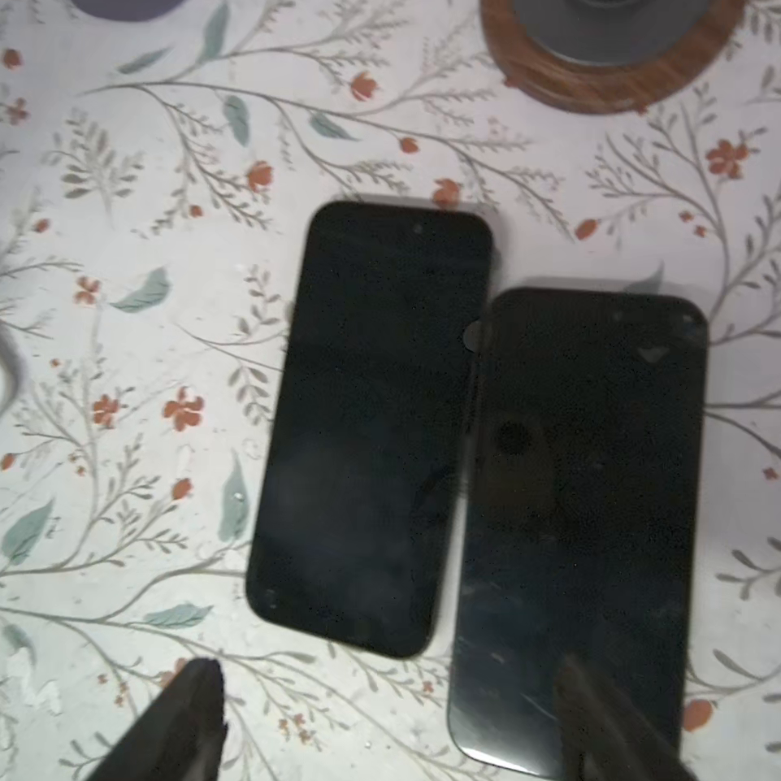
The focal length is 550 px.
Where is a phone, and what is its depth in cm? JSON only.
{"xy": [393, 277], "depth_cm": 19.8}
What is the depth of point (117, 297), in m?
0.230
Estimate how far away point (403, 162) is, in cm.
21.1
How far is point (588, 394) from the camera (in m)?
0.180
